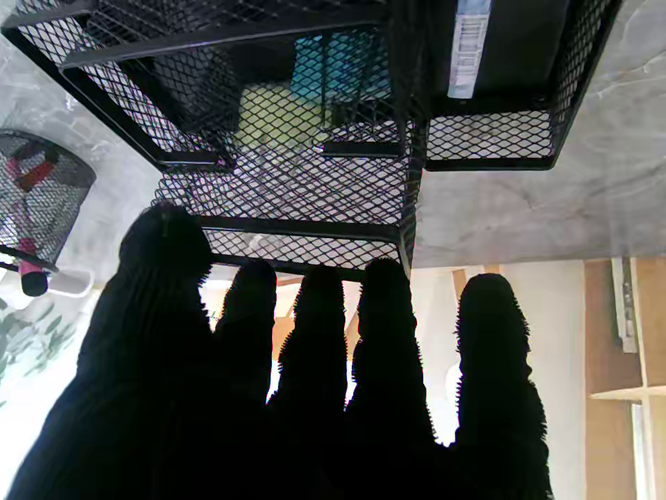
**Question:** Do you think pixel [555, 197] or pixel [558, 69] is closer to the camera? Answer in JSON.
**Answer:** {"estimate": "pixel [558, 69]"}

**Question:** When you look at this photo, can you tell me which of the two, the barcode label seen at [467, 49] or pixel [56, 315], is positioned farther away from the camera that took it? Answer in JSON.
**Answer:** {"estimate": "pixel [56, 315]"}

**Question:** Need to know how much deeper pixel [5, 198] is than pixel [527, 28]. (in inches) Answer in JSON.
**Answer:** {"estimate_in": 5.4}

